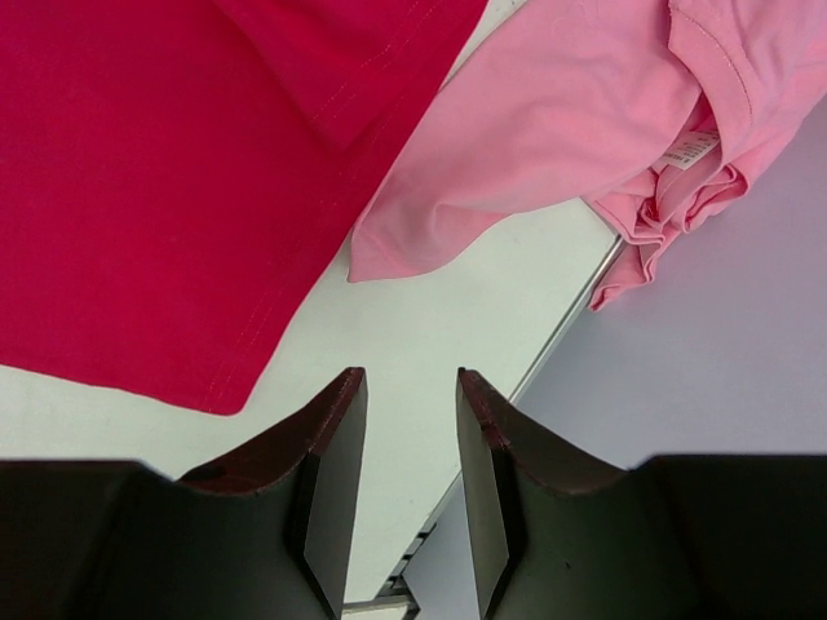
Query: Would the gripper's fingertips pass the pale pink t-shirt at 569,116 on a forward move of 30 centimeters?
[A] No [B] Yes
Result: B
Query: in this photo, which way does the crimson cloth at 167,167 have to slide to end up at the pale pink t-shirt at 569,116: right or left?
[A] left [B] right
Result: B
